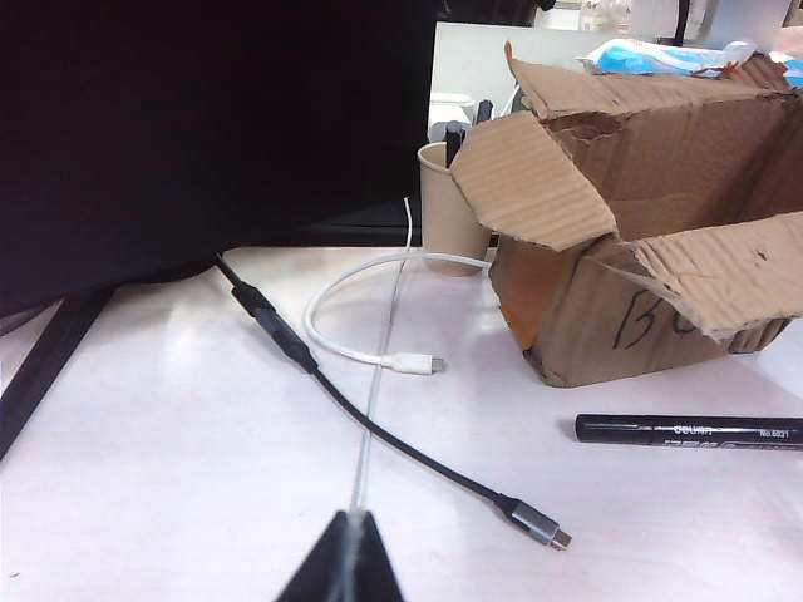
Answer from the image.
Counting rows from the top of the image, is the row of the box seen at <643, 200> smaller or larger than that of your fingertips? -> smaller
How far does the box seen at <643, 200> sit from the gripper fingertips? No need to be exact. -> 36 cm
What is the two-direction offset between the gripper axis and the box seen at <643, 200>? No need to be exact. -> right 16 cm, then down 5 cm
